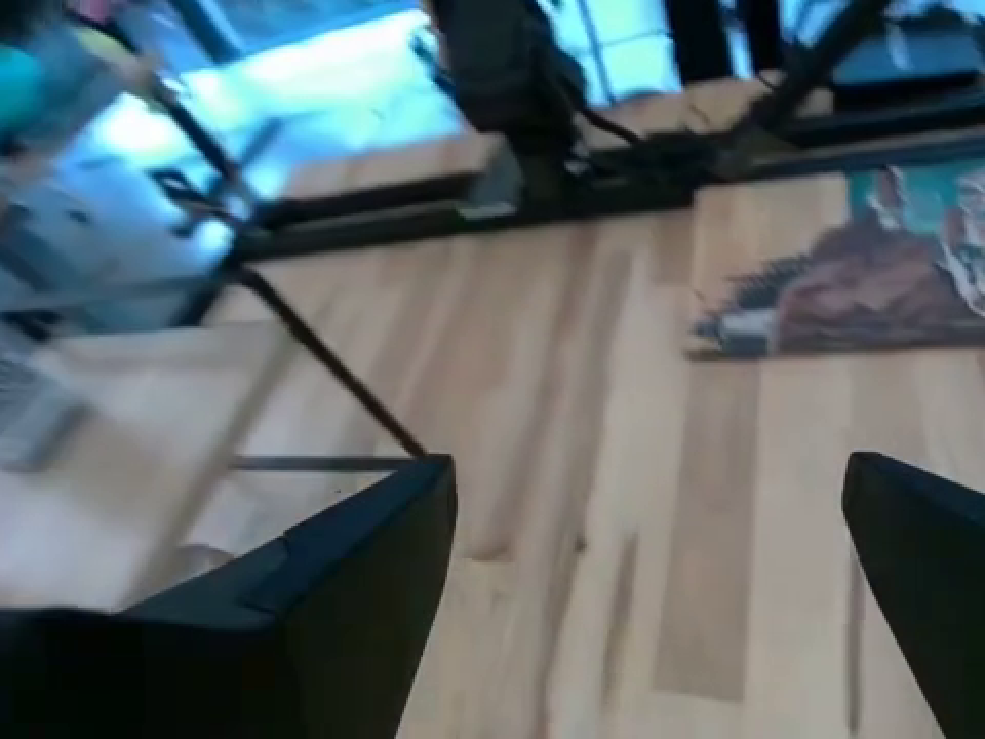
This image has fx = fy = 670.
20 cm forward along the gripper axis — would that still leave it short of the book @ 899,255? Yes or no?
Yes.
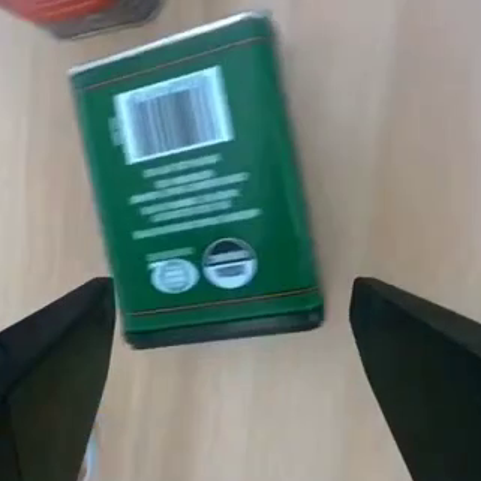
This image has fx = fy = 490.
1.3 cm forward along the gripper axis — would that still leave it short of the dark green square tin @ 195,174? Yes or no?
Yes.
